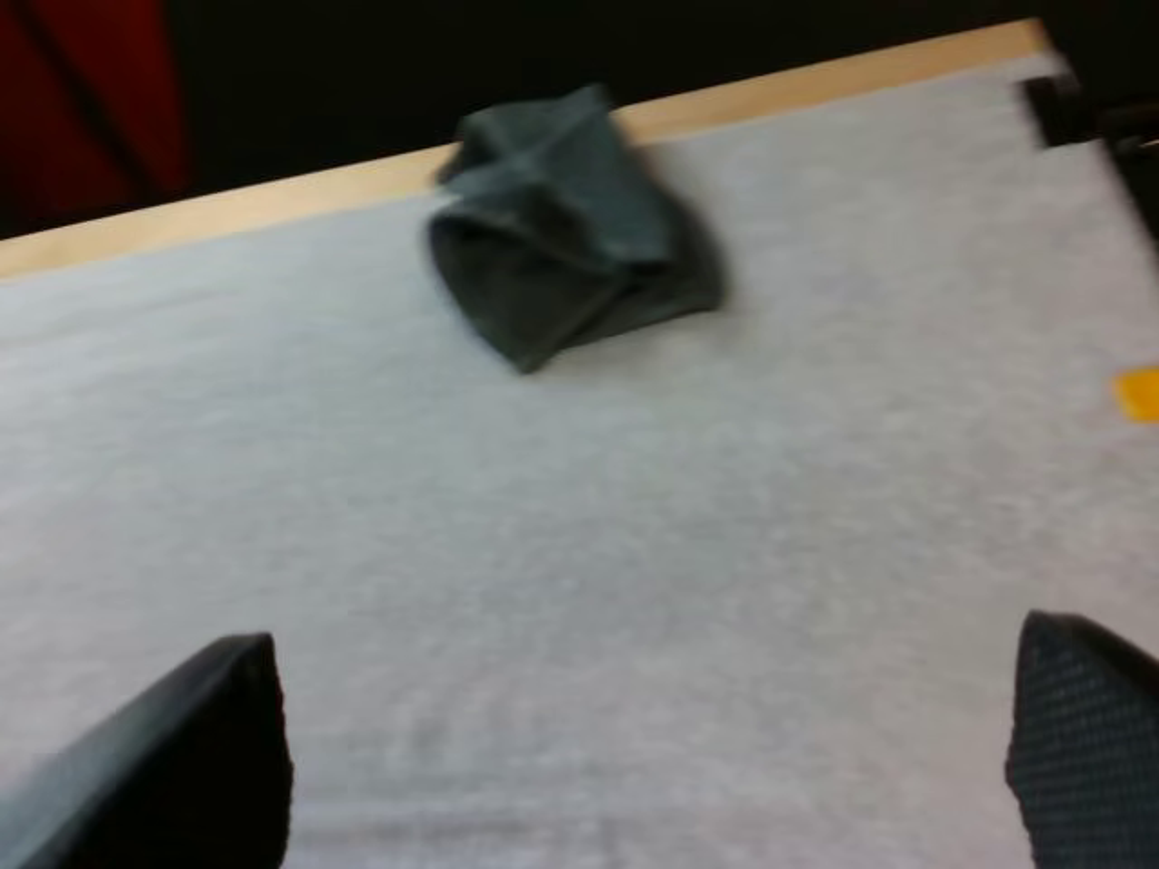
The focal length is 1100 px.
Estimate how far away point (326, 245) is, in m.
0.762
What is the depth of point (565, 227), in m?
0.609
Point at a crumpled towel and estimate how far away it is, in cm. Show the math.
Position in the image: (564, 229)
Edges: (434, 266), (662, 187)
Apparent size = sqrt((662 - 434)^2 + (266 - 187)^2) = 241 px
Physical size: about 13.3 cm
Depth = focal length * physical size / apparent size = 1100 * 13.3 / 241 = 60.7 cm
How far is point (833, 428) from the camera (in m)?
0.509
